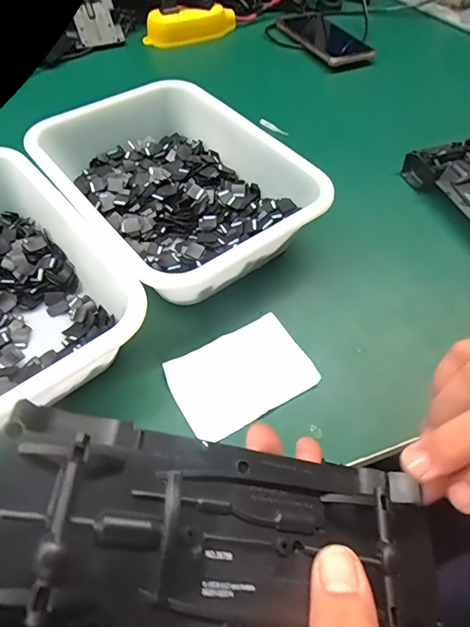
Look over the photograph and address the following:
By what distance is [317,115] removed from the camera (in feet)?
2.029

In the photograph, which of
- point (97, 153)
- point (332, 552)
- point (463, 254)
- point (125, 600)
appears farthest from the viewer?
point (97, 153)

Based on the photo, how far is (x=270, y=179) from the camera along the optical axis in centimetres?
40.0

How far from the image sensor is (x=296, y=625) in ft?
0.503

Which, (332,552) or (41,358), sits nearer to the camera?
(332,552)

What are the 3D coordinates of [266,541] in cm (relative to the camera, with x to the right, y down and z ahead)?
(1.2, 8.7, 16.4)

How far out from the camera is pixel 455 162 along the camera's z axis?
1.464 ft

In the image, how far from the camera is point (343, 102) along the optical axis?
1.940 feet

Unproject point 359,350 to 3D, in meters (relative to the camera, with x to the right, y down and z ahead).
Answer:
(0.097, 0.029, 0.334)

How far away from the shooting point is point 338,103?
596mm

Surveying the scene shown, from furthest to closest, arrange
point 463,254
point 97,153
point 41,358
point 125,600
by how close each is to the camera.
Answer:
point 97,153 → point 463,254 → point 41,358 → point 125,600

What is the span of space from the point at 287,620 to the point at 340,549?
31 millimetres

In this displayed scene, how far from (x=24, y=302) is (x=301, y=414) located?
236 mm

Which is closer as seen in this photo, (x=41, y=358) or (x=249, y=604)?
(x=249, y=604)

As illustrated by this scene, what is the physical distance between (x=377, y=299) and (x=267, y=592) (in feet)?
0.861

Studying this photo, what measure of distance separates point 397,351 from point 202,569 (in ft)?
0.788

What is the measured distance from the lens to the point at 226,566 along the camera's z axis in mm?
154

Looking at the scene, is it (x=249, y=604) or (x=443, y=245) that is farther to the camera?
(x=443, y=245)

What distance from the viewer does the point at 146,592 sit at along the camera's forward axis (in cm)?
13.9

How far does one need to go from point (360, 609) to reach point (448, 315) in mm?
271

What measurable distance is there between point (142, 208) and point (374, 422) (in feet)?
0.896

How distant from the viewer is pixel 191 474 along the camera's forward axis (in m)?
0.162

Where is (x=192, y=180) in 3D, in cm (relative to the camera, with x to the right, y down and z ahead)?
(-4.2, -13.1, 42.1)
